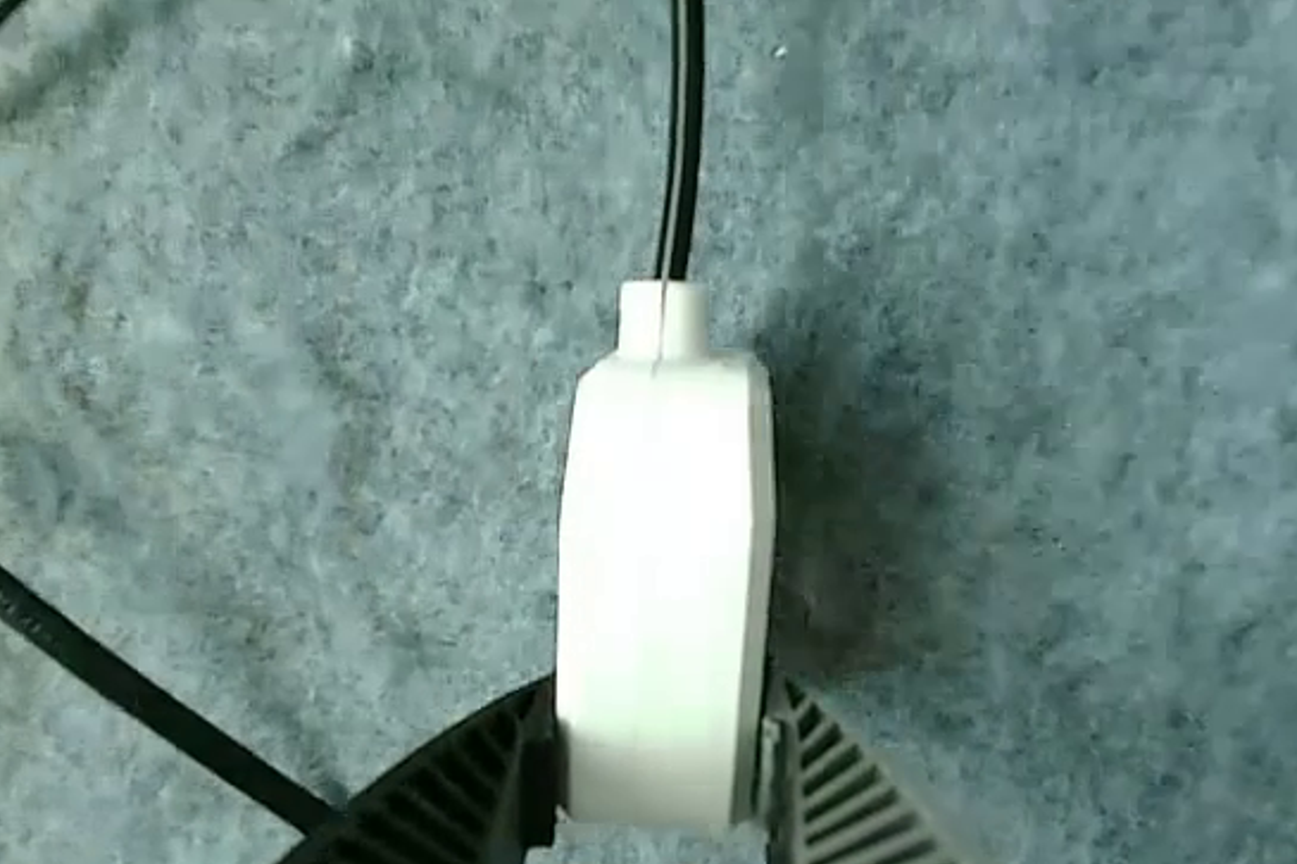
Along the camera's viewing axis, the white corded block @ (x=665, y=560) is 0.115 metres out.
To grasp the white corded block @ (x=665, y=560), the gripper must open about 0.023 metres.
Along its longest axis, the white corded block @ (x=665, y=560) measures 0.061 metres.
